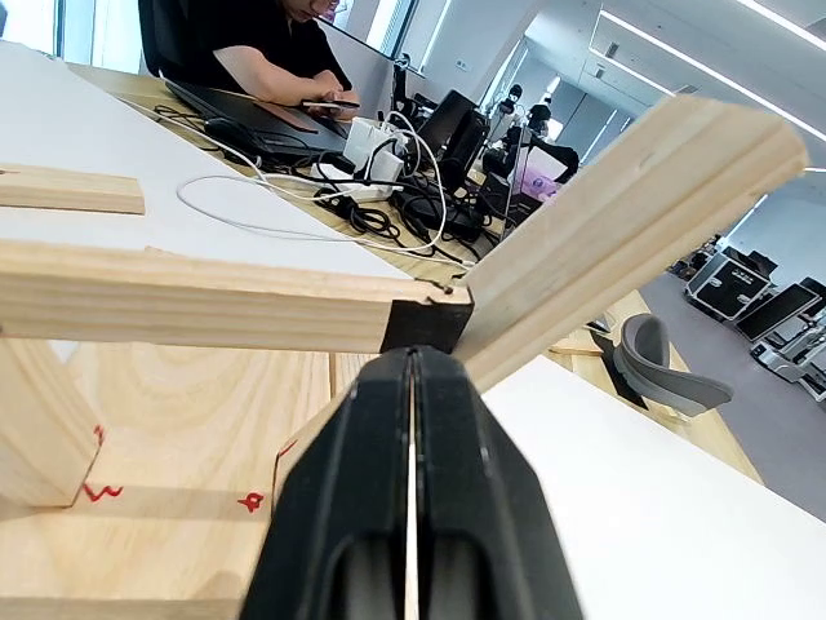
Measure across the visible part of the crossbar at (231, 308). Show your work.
True size ≈ 2.4 cm
Endpoints: (229, 347), (235, 264)
Apparent size = sqrt((235 - 229)^2 + (347 - 264)^2) = 83 px
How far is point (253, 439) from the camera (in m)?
0.217
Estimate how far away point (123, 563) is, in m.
0.161
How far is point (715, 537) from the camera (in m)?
0.360
